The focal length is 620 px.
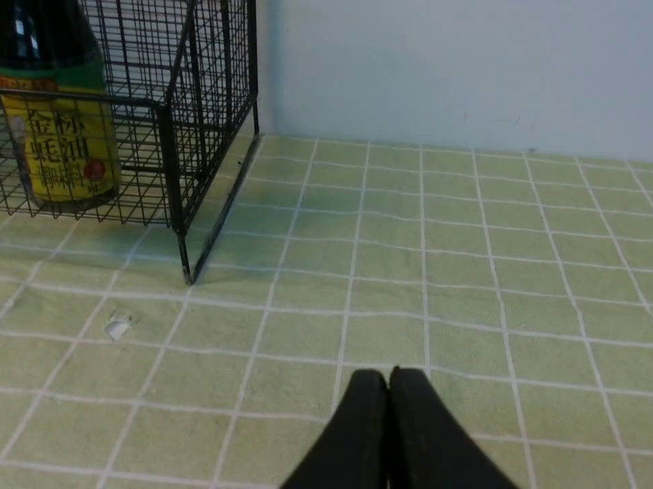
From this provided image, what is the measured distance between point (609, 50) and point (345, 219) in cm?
27.2

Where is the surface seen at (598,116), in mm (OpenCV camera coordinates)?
(248, -117, 551)

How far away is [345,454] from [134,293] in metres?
0.334

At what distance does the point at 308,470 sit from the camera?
0.264 feet

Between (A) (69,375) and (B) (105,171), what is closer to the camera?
(A) (69,375)

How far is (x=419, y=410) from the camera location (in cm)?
9.5

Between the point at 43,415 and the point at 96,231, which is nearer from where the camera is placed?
the point at 43,415

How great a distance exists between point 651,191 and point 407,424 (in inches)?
20.60

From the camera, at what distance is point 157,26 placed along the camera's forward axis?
54.5cm

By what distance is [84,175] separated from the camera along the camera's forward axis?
17.03 inches

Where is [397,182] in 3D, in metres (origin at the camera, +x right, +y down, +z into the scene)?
(0.061, -0.054, 0.528)

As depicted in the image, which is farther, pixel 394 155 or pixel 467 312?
pixel 394 155

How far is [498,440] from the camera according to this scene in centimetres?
30.3

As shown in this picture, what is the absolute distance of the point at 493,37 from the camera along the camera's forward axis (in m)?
0.520

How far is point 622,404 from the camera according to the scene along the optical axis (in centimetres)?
32.5

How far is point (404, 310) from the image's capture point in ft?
1.265

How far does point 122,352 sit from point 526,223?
0.309 metres

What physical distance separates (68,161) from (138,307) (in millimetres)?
115

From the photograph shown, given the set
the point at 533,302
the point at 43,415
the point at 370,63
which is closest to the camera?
the point at 43,415

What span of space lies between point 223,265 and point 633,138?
0.398m

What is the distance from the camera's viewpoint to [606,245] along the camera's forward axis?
0.457 m

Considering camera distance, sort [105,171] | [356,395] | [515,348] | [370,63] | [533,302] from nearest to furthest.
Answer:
[356,395]
[515,348]
[533,302]
[105,171]
[370,63]

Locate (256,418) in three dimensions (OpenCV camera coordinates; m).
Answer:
(-0.035, 0.088, 0.314)
